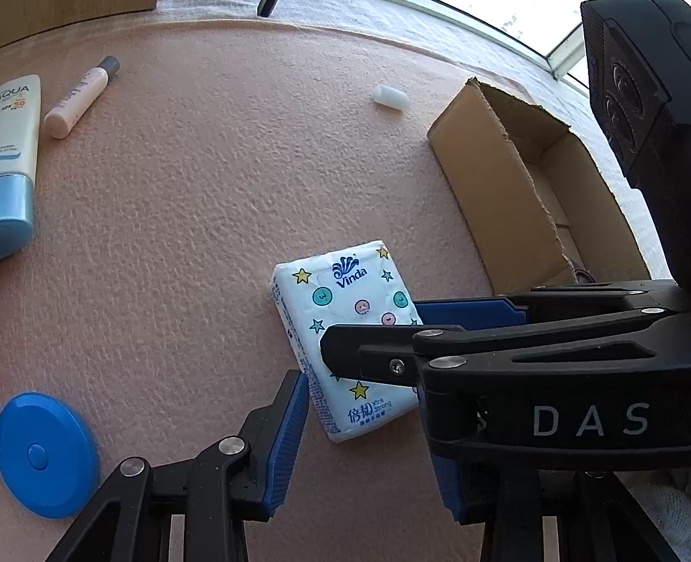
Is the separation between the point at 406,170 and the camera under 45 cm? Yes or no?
yes
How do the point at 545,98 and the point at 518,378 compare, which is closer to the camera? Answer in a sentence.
The point at 518,378 is the nearer one.
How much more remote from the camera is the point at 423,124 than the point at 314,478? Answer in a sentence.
The point at 423,124 is 14.1 cm farther back.
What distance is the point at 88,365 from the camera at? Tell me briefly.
Around 11.1 cm.
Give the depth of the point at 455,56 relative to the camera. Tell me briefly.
Approximately 40.6 cm.
